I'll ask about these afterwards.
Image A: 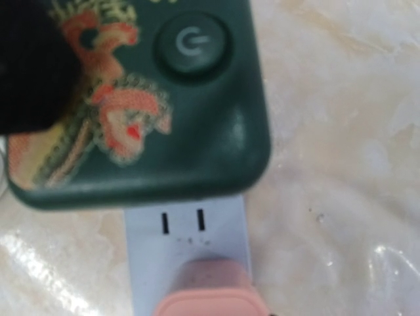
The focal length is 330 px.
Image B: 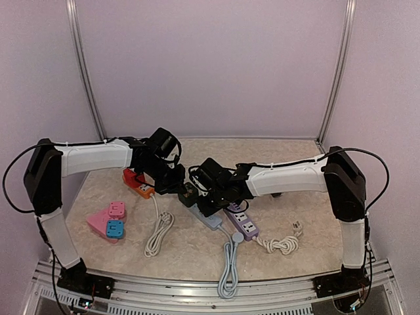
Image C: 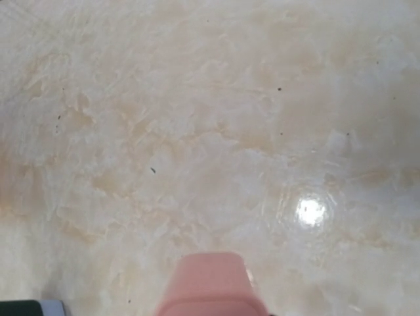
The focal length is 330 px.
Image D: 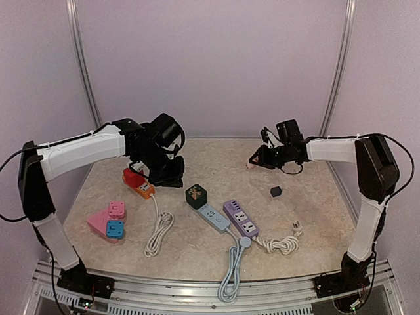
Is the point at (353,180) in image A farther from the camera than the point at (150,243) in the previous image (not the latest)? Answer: No.
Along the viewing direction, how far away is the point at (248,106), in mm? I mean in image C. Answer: 246 millimeters.
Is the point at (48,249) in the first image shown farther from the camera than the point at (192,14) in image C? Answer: No.
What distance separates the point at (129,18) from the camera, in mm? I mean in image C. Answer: 348 millimeters.
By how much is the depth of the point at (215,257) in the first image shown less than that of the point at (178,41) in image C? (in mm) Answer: 188 millimeters.
